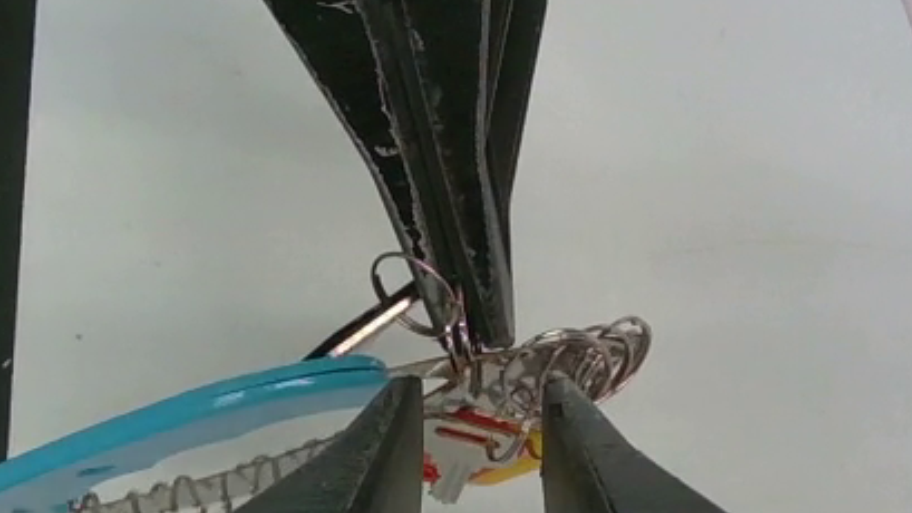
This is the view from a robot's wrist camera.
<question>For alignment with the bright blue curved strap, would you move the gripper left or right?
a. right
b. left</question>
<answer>b</answer>
